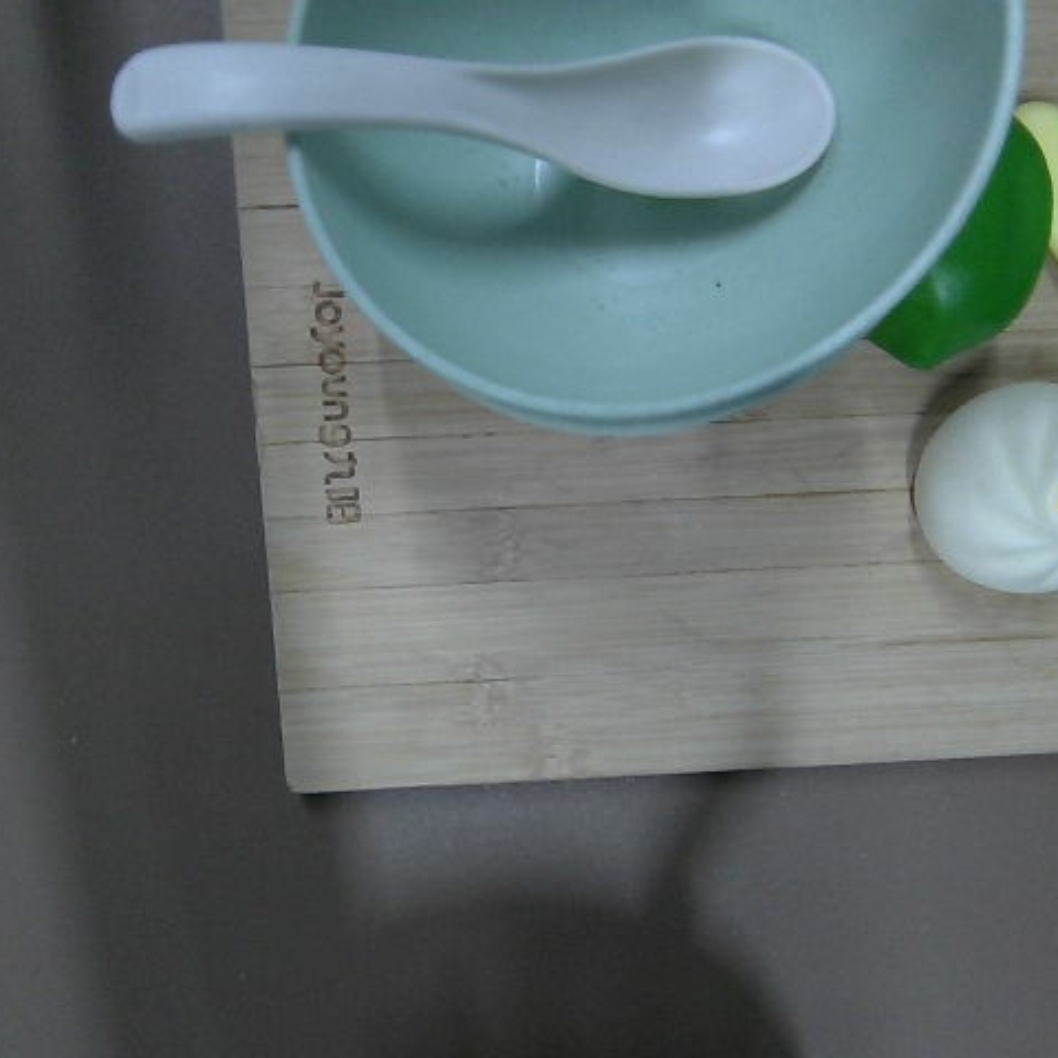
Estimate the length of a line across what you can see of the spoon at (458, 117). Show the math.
Actual size: about 15.0 cm
Edges: (113, 117), (834, 117)
Apparent size = 834 - 113 = 721 px
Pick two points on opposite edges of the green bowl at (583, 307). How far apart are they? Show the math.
Actual size: about 12.0 cm
Edges: (305, 217), (966, 217)
Apparent size = 966 - 305 = 661 px
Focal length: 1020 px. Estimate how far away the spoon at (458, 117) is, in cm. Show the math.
Depth = focal length * actual size / apparent size = 1020 * 15.0 / 721 = 21.2 cm
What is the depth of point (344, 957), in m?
0.33
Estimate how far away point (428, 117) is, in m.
0.20
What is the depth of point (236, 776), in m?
0.33
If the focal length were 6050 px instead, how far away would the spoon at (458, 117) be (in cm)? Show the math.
Depth = focal length * actual size / apparent size = 6050 * 15.0 / 721 = 125.9 cm
